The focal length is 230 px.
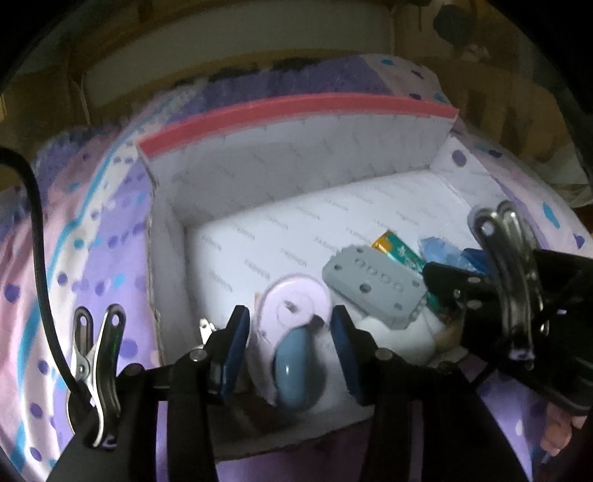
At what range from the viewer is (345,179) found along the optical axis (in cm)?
18.2

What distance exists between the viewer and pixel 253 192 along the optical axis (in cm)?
16.0

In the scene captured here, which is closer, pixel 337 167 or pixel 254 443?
pixel 254 443

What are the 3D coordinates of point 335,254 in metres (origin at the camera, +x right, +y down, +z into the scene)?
(0.031, 0.001, 0.147)

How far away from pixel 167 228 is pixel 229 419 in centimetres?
12.2

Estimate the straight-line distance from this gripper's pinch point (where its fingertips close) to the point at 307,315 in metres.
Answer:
0.025

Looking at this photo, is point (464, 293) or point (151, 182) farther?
point (151, 182)

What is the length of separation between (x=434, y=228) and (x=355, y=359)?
5.47 inches

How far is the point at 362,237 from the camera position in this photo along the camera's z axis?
155 millimetres

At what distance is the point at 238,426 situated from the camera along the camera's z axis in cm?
9.0

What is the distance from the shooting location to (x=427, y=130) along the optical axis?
0.520ft

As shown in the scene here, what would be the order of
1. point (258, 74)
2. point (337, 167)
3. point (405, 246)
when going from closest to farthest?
point (405, 246), point (337, 167), point (258, 74)

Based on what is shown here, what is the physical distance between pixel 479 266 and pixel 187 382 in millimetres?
174

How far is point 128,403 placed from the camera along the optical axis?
0.158ft

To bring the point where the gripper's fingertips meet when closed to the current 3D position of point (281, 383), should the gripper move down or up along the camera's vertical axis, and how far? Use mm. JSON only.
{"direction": "down", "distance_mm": 23}

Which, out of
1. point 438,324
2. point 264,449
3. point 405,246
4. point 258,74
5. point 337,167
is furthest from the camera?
point 258,74

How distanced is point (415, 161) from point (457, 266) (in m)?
0.124

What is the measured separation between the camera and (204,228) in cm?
16.5

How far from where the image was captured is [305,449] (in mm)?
79

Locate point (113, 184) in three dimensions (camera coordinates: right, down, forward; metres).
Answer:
(-0.198, -0.079, 0.193)

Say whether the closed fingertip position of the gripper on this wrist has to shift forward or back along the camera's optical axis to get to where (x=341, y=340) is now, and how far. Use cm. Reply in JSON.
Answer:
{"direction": "back", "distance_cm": 3.6}

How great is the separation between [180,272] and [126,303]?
0.138 feet

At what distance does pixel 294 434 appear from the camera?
0.291 ft

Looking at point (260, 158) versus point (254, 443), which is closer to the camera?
point (254, 443)

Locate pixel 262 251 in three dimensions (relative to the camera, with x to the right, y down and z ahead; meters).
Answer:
(-0.017, -0.002, 0.153)

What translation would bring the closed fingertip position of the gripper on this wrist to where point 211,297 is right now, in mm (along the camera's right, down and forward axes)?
(-47, -8, 2)

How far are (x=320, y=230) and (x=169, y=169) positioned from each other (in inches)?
4.34
